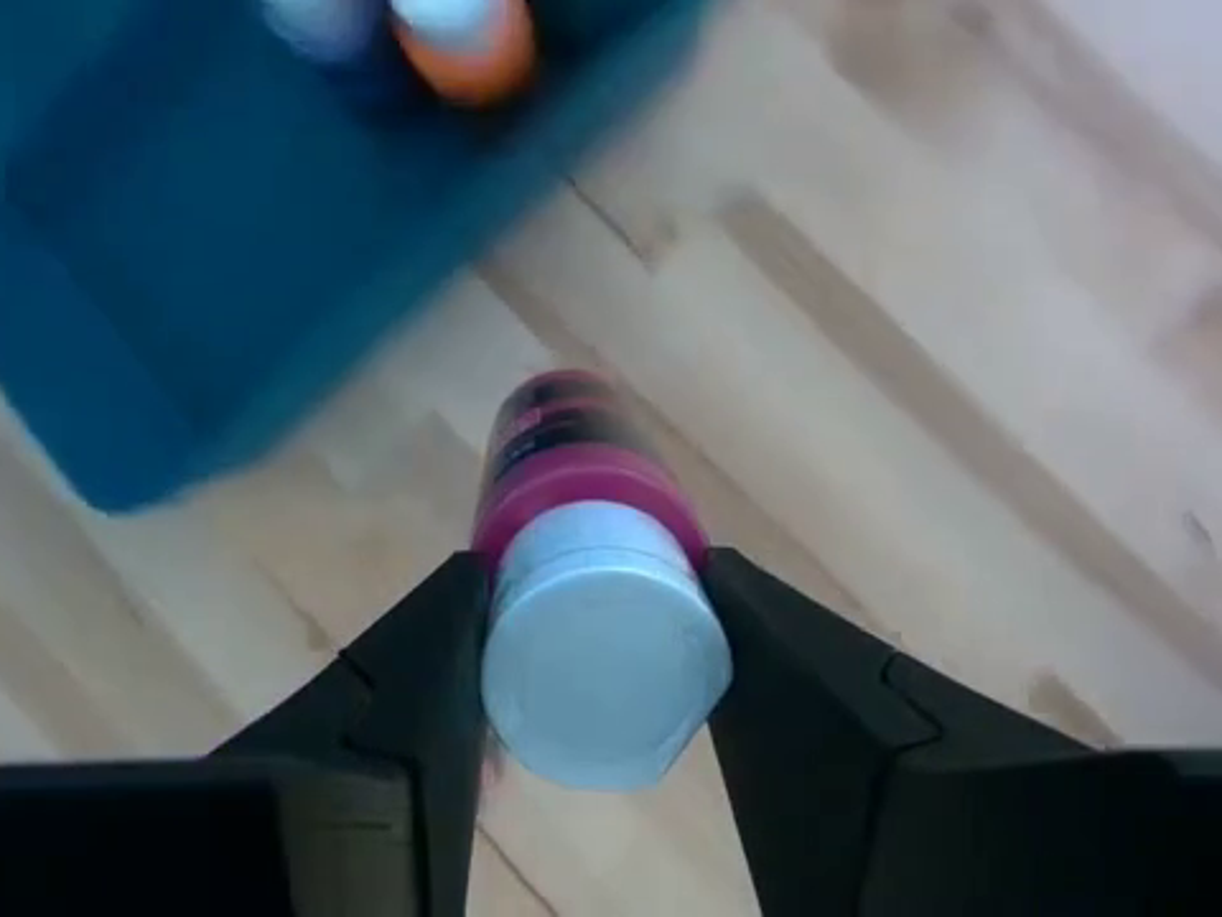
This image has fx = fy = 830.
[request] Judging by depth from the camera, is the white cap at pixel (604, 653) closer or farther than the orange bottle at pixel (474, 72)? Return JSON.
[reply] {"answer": "closer"}
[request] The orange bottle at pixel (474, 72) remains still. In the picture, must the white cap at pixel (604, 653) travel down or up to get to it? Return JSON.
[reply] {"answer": "up"}
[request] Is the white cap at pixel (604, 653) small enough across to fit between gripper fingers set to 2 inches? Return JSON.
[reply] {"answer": true}
